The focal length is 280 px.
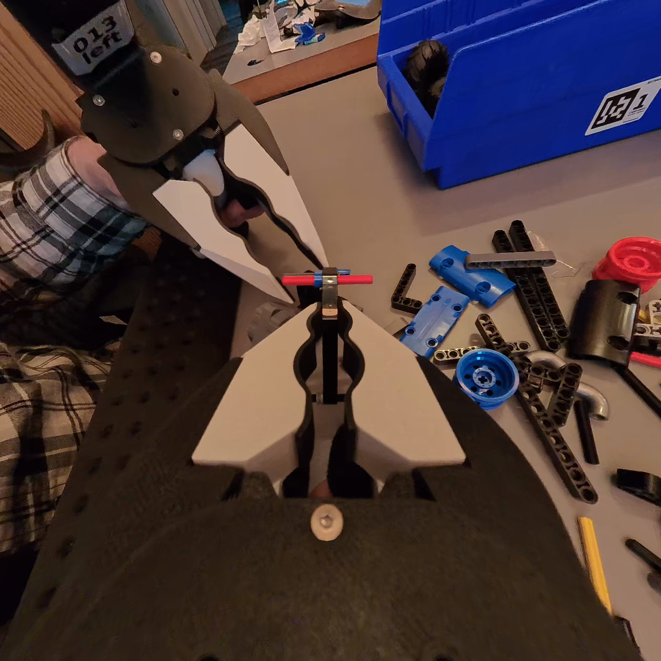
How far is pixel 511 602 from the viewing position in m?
0.041

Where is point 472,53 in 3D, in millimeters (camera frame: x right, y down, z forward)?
(87, -169, 169)

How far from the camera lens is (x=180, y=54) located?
15.9 cm

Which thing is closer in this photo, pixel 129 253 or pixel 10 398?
pixel 10 398

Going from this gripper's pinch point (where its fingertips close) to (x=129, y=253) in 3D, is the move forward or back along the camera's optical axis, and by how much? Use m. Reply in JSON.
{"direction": "forward", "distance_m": 0.333}

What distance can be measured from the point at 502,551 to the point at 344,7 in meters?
0.681

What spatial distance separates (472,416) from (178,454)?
2.92 inches

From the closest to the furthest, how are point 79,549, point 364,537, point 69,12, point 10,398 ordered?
1. point 364,537
2. point 69,12
3. point 79,549
4. point 10,398

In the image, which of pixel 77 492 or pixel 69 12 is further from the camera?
pixel 77 492

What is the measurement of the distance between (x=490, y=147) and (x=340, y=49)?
0.360m

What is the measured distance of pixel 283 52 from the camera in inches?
18.61

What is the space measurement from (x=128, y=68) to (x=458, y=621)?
25.6cm

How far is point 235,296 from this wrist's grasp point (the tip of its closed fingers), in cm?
13.2

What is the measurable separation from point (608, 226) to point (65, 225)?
1.451 ft

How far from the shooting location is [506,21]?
0.300 meters

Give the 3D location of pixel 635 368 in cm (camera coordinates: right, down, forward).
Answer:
(16.9, 2.1, 15.4)

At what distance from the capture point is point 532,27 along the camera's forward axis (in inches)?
6.36

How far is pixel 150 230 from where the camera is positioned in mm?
557

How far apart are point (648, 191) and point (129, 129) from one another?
0.354 metres

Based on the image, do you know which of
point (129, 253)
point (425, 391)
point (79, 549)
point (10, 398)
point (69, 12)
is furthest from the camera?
point (129, 253)

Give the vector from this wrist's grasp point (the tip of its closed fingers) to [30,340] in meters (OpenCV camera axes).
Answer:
(-0.318, 0.025, 0.142)

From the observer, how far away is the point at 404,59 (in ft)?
1.043

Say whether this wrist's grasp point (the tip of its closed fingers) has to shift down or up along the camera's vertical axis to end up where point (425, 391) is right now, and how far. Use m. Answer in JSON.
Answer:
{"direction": "down", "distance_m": 0.033}

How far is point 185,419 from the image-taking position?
7.2 cm

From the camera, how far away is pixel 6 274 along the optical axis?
25.8 cm

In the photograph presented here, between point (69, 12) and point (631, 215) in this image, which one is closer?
point (69, 12)

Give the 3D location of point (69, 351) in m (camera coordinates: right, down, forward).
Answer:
(-0.262, 0.021, 0.279)
